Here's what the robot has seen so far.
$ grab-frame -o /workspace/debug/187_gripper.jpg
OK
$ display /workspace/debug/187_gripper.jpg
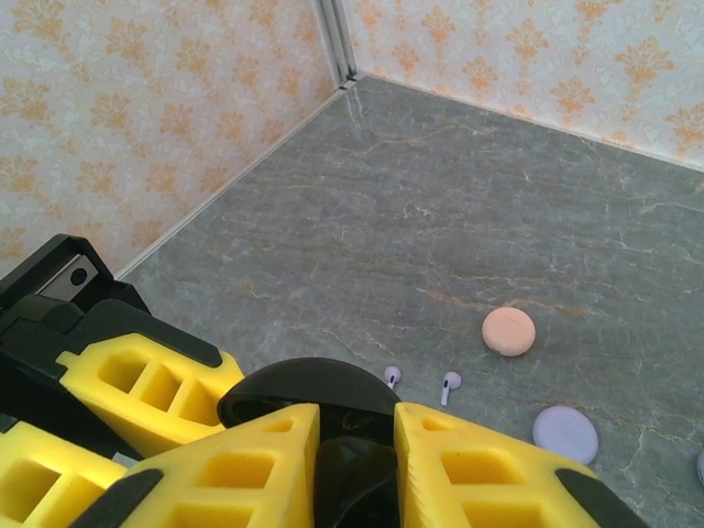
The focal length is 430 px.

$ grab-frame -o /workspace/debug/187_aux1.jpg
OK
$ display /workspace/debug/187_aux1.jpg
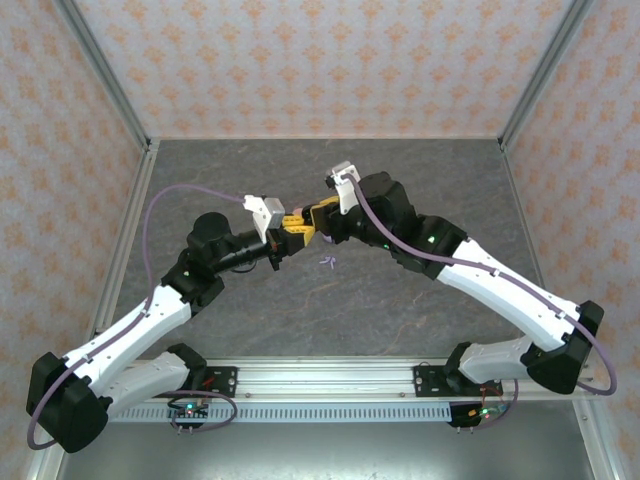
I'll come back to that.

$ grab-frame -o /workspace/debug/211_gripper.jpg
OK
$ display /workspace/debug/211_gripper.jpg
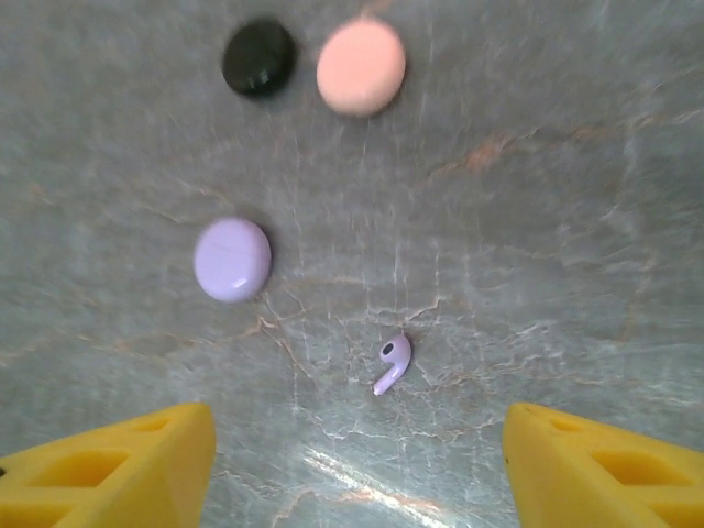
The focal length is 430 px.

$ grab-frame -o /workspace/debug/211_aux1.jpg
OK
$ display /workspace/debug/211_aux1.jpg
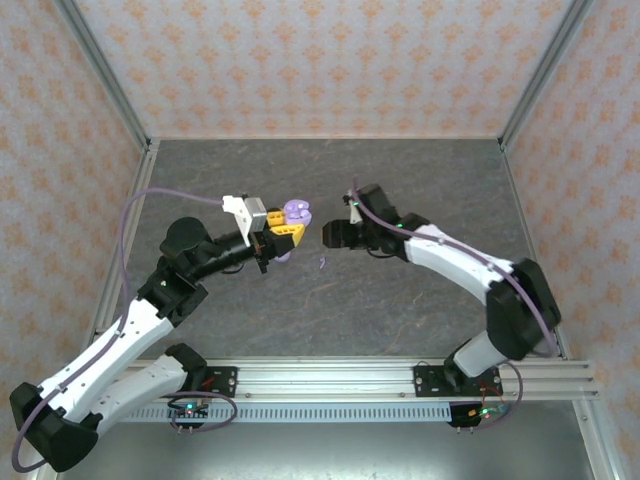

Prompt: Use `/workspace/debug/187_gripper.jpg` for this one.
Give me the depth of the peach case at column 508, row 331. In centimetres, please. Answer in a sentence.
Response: The z-distance from the camera to the peach case at column 508, row 331 is 41.4 centimeters.

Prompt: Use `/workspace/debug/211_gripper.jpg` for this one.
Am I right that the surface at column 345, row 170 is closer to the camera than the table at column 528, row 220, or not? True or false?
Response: False.

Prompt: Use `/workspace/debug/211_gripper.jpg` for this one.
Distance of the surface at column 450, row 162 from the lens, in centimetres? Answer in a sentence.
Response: In camera coordinates, the surface at column 450, row 162 has a depth of 21.4 centimeters.

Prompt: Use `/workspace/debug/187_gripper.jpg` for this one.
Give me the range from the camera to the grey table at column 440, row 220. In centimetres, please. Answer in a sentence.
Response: Looking through the camera, the grey table at column 440, row 220 is about 54.0 centimeters away.

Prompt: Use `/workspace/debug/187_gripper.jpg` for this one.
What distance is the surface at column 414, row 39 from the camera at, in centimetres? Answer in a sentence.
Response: The surface at column 414, row 39 sits 69.0 centimeters from the camera.

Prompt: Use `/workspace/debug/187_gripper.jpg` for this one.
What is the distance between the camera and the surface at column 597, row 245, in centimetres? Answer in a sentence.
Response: The range from the camera to the surface at column 597, row 245 is 47.1 centimeters.

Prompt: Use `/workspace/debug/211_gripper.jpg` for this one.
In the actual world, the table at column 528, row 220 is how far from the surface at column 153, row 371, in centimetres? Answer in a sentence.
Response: The straight-line distance between the table at column 528, row 220 and the surface at column 153, row 371 is 25.0 centimeters.

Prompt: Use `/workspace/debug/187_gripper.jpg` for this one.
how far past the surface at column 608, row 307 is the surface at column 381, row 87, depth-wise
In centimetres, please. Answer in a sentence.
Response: Behind the surface at column 608, row 307, at a greater camera distance, sits the surface at column 381, row 87, by 32.6 centimeters.

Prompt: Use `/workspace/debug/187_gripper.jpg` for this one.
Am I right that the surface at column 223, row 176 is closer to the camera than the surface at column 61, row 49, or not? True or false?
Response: False.

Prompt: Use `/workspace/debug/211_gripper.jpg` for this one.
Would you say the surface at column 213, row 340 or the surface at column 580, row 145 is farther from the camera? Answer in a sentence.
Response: Ranking the surface at column 213, row 340 and the surface at column 580, row 145 by depth, the farther comes out as the surface at column 213, row 340.

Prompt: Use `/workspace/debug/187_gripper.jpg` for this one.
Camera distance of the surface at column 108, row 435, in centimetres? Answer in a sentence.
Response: Seen from the camera, the surface at column 108, row 435 lies at a depth of 13.1 centimeters.

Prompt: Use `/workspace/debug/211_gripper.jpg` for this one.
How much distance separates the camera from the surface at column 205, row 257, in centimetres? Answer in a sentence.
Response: The surface at column 205, row 257 lies at roughly 25.2 centimeters from the camera.

